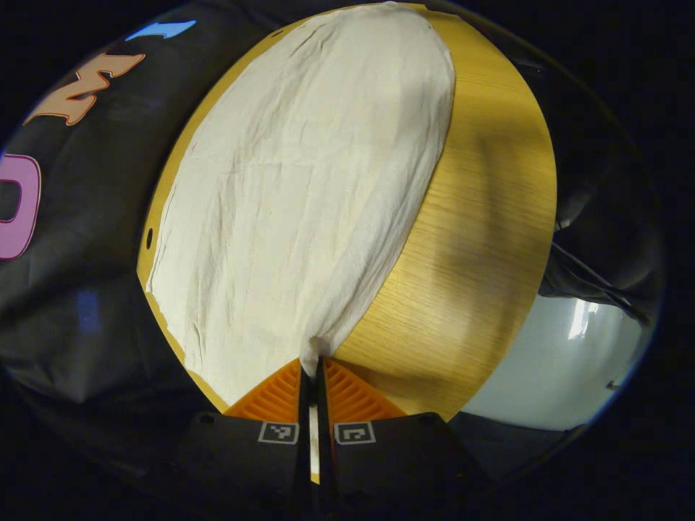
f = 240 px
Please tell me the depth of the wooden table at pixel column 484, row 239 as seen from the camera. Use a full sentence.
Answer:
In camera coordinates, the wooden table at pixel column 484, row 239 has a depth of 0.100 metres.
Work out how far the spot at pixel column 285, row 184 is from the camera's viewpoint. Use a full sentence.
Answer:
Measured from the camera, the spot at pixel column 285, row 184 is 0.161 metres away.
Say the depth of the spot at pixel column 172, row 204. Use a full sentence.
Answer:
From where the picture was taken, the spot at pixel column 172, row 204 is about 0.280 metres away.
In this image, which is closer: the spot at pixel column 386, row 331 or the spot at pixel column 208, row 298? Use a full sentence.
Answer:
Of the spot at pixel column 386, row 331 and the spot at pixel column 208, row 298, nearest the camera position is the spot at pixel column 386, row 331.
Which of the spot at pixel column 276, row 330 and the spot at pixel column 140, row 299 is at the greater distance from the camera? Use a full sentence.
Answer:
Of the two, the spot at pixel column 276, row 330 and the spot at pixel column 140, row 299, the farther is the spot at pixel column 140, row 299.
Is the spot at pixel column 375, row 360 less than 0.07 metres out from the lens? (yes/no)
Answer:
no
